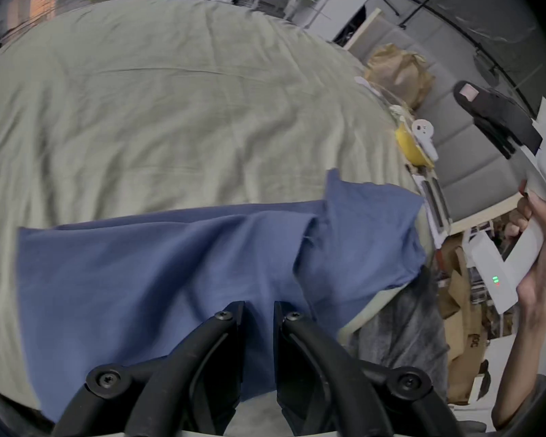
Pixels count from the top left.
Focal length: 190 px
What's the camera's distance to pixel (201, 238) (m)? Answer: Its depth is about 0.129 m.
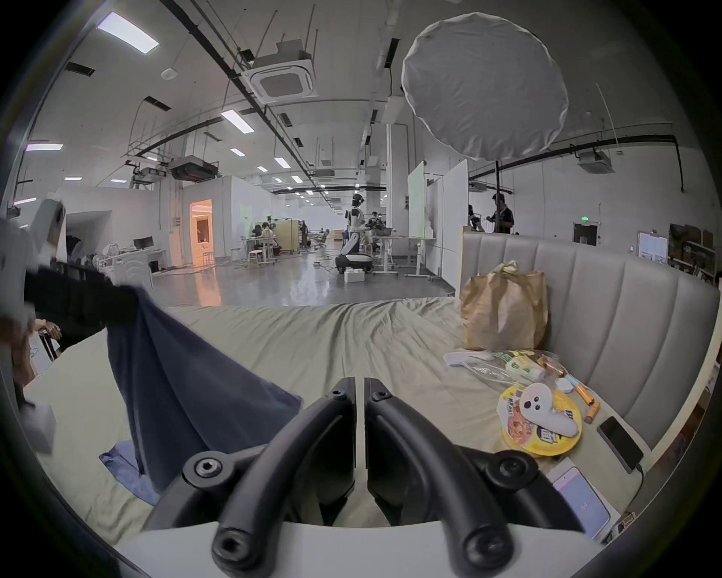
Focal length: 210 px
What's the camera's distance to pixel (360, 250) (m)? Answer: Its depth is about 4.862 m.
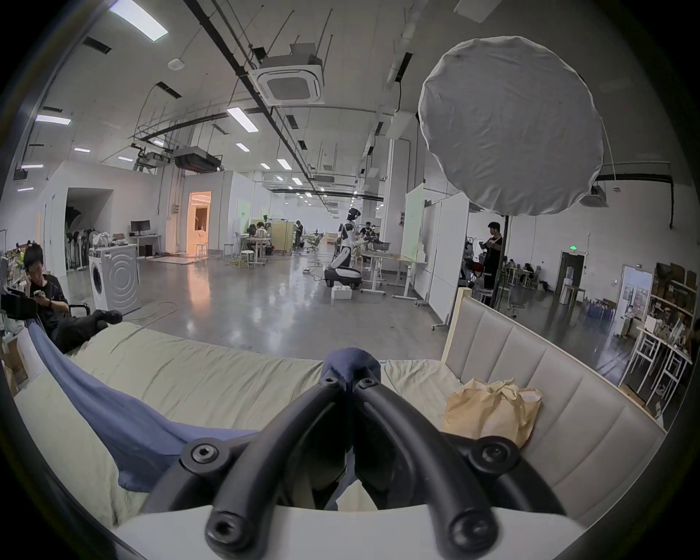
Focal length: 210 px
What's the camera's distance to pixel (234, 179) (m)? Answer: Its depth is about 5.621 m.
